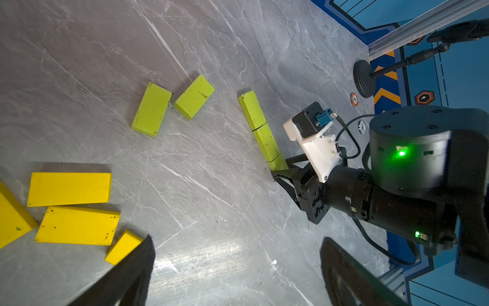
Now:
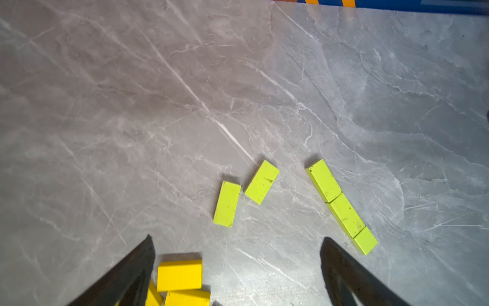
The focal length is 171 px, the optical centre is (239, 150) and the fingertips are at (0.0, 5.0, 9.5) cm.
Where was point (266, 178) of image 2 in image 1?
[200, 93]
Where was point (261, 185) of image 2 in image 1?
[194, 98]
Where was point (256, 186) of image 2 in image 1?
[189, 97]
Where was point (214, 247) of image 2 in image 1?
[131, 160]
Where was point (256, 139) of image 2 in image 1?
[192, 55]
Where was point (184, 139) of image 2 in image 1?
[94, 20]
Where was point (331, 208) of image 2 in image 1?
[257, 134]
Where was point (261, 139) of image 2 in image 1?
[198, 57]
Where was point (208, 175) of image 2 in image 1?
[129, 76]
